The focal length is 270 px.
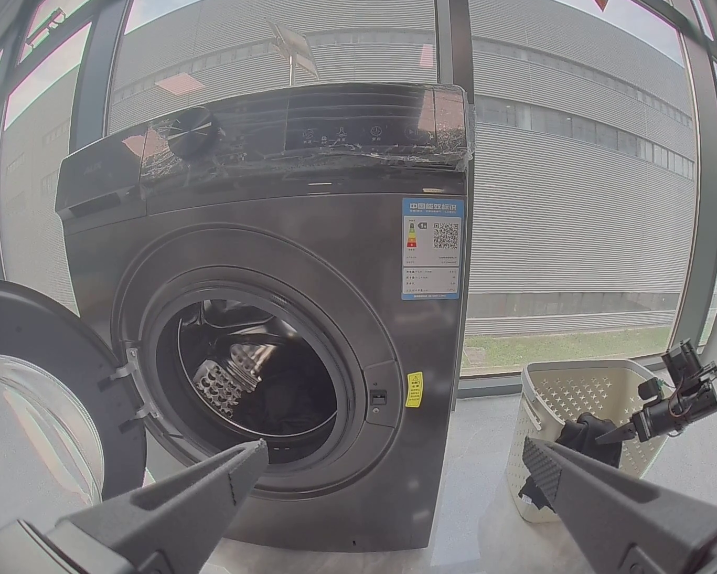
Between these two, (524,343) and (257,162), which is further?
(524,343)

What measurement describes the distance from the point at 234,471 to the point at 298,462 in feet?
1.257

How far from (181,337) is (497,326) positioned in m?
1.027

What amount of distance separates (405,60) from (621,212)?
103.9cm

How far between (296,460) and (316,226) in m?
0.356

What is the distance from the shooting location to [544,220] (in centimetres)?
84.8

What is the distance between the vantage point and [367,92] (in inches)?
9.79

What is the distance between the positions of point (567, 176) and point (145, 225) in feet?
3.939

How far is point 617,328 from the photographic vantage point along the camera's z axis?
0.948 metres

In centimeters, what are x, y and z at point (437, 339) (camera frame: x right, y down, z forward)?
(9.3, 6.2, 30.9)

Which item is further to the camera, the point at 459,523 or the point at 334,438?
the point at 459,523

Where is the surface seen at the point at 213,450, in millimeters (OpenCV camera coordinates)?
(-256, 274, 394)

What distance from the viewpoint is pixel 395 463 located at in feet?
1.193

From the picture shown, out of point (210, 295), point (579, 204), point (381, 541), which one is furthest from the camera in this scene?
point (579, 204)

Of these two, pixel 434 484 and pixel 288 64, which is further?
pixel 288 64

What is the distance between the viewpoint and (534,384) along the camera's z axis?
0.595 m

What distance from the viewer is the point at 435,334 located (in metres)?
0.307

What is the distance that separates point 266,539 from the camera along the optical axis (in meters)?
0.456

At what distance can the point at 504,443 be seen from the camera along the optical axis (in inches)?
28.94

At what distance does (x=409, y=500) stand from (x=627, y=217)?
1314 millimetres

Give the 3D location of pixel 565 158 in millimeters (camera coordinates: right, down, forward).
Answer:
(747, -494, 787)

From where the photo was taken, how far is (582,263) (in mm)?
876

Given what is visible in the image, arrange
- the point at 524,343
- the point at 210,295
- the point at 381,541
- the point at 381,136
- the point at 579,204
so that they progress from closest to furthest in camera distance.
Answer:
the point at 381,136 → the point at 210,295 → the point at 381,541 → the point at 579,204 → the point at 524,343
